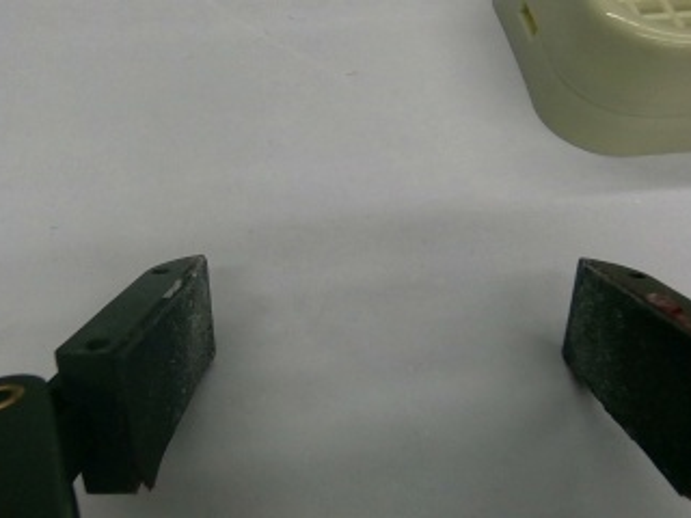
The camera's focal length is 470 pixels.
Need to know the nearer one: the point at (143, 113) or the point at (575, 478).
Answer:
The point at (575, 478).
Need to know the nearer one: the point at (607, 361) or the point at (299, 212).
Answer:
The point at (607, 361).
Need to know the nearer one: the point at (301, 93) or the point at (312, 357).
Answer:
The point at (312, 357).
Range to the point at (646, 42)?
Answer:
108 mm.
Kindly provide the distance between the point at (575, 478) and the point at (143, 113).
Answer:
140 mm.
